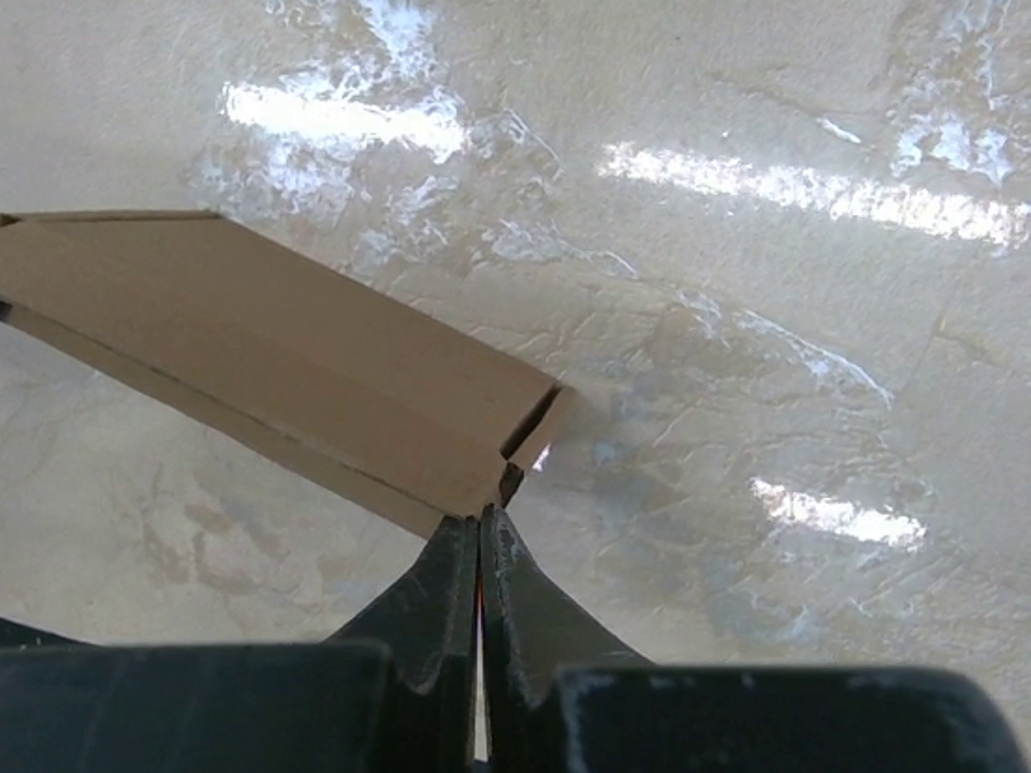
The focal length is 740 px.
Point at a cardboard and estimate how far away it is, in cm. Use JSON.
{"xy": [369, 397], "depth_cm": 16.9}
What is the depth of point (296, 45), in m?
0.227
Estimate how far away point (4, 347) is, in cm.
27.3
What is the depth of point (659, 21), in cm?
20.4
